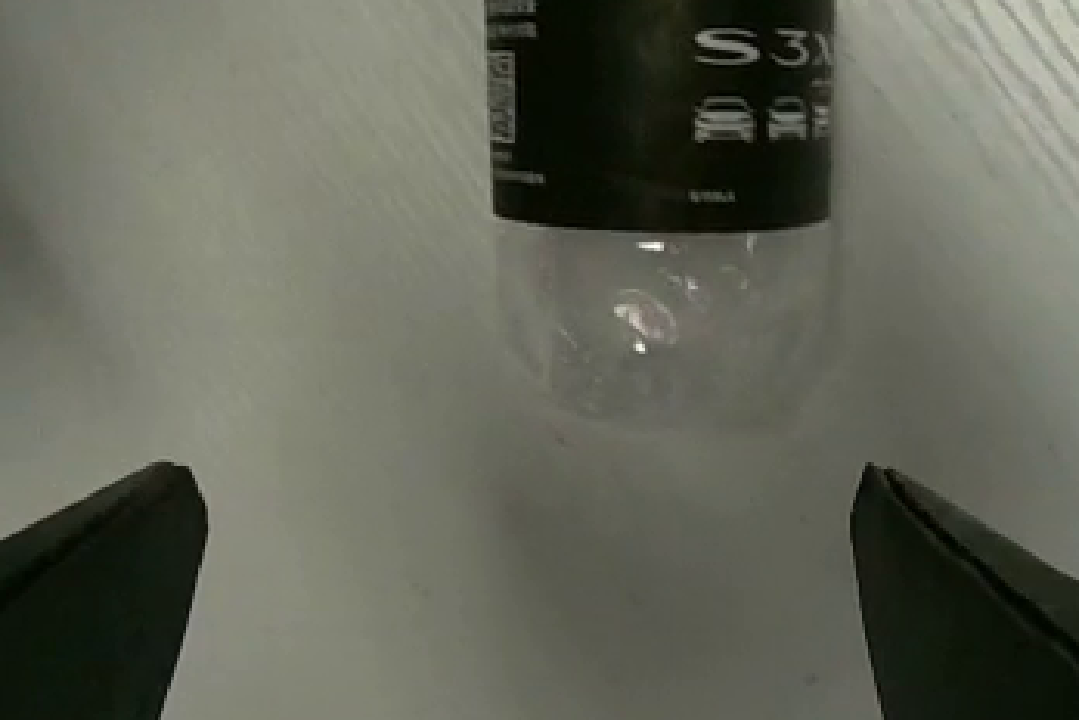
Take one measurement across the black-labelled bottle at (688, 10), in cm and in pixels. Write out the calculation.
Real span ~ 5.5 cm
Edge pixels: (488, 10), (832, 10)
Apparent span = 832 - 488 = 344 px
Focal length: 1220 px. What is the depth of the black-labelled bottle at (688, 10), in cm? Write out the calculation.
Distance from the camera = focal length * real span / apparent span = 1220 * 5.5 / 344 = 19.5 cm
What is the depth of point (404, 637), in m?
0.294
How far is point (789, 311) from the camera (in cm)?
21.4
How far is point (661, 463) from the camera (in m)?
0.266
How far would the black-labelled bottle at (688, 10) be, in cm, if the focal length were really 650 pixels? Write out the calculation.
Distance from the camera = focal length * real span / apparent span = 650 * 5.5 / 344 = 10.4 cm
